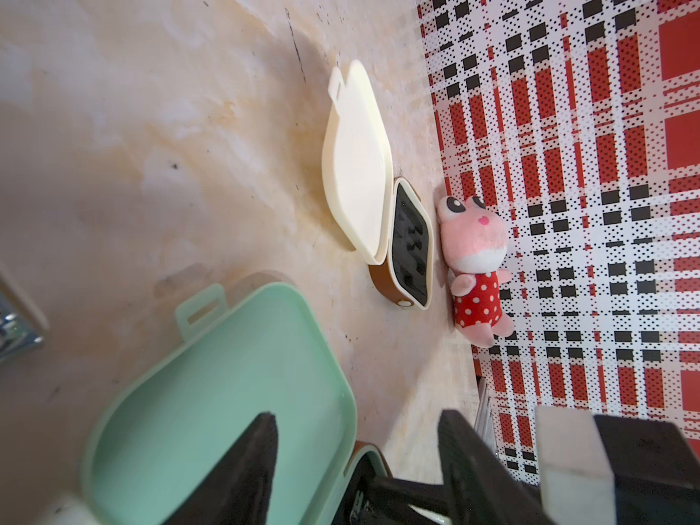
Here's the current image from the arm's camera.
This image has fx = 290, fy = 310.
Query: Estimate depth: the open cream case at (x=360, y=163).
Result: 18.7 cm
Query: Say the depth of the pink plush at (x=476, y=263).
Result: 39.8 cm
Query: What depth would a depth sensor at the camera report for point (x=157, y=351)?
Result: 10.8 cm
